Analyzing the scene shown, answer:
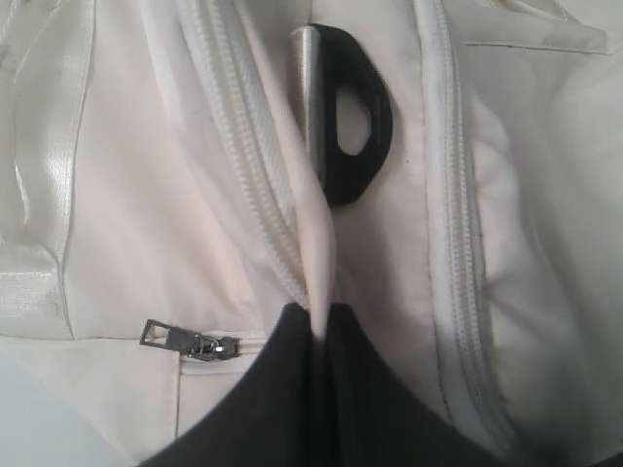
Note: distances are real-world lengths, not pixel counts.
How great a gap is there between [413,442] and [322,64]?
0.096 metres

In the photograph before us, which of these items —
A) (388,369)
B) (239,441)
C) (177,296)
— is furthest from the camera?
(177,296)

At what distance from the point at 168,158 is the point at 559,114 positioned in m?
0.249

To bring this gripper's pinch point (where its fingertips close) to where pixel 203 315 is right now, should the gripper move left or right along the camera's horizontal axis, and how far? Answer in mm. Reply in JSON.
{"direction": "left", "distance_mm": 46}

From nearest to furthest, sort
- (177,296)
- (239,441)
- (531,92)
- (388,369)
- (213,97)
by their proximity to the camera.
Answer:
(239,441)
(388,369)
(213,97)
(177,296)
(531,92)

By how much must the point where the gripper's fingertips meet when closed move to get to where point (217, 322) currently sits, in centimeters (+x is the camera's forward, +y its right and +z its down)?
(8.4, -4.1, 1.5)

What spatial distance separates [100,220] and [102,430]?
0.294 feet

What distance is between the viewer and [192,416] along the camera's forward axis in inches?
7.89

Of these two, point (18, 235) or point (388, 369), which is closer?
point (388, 369)

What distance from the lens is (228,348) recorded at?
19.8 cm

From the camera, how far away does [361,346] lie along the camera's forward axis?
93 millimetres

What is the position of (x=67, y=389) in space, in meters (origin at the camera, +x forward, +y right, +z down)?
(0.204, -0.102, 0.074)

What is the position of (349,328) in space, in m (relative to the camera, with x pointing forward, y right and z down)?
(0.101, 0.009, 0.024)

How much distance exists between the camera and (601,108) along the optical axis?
12.57 inches

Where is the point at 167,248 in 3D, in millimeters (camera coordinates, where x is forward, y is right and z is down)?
(213, -63, 16)

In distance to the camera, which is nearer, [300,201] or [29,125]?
[300,201]

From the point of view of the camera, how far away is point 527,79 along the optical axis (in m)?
0.307

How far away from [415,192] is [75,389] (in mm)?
170

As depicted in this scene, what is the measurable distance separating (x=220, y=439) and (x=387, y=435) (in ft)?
0.075

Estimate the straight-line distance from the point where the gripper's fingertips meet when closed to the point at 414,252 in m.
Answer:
0.038

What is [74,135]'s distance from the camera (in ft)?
0.711

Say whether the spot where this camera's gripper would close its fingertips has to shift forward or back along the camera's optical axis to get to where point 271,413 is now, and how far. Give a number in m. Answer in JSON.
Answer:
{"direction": "back", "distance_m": 0.048}

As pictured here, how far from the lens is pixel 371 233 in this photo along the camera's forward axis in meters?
0.138

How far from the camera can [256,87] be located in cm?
11.2

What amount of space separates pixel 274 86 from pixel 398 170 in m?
0.044

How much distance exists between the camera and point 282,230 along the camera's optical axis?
0.375 feet

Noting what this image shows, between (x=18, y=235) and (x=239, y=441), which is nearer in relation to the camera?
(x=239, y=441)
